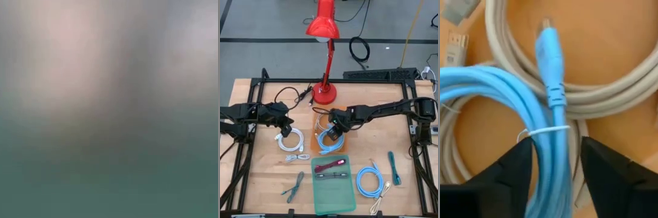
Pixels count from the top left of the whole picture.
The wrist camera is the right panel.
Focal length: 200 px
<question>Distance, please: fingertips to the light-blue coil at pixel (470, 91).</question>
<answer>61 mm</answer>
